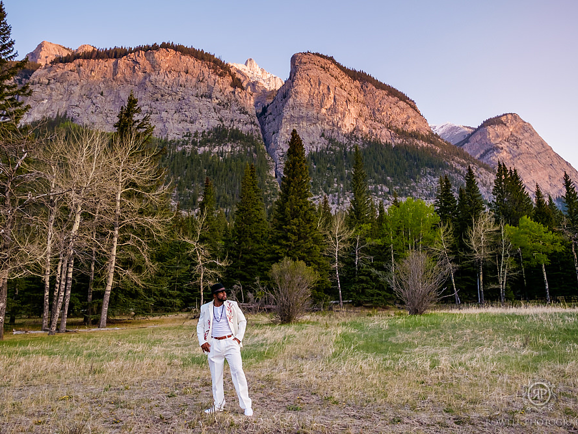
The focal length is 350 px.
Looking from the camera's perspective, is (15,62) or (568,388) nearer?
(568,388)

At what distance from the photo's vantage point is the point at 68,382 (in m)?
7.24

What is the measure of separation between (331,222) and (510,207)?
2537 centimetres

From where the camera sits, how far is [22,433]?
4.31 m

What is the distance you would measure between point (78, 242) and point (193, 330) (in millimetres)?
7274

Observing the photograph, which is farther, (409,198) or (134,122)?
(409,198)

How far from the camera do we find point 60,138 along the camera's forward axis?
1727 centimetres

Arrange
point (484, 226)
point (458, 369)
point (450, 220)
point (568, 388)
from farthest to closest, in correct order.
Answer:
point (450, 220), point (484, 226), point (458, 369), point (568, 388)

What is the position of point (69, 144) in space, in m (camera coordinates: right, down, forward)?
(-13.93, -4.61, 21.59)

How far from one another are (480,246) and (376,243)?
9750 mm

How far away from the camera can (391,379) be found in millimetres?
7155

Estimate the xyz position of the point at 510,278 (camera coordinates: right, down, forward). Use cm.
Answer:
(2535, 704, 4107)

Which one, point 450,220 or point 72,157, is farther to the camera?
point 450,220

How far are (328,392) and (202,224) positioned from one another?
30.9 m

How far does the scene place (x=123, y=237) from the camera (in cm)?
2360

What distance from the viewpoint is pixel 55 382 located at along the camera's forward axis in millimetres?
7278

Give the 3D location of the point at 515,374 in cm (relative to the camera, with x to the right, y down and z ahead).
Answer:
(454, 317, 720)

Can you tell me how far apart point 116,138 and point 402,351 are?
20.7 meters

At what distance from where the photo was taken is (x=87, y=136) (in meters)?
18.0

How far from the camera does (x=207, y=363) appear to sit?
9.38 metres

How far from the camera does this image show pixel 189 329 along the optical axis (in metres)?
18.9

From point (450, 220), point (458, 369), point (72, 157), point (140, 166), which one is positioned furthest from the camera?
point (450, 220)

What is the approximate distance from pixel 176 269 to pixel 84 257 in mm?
16968
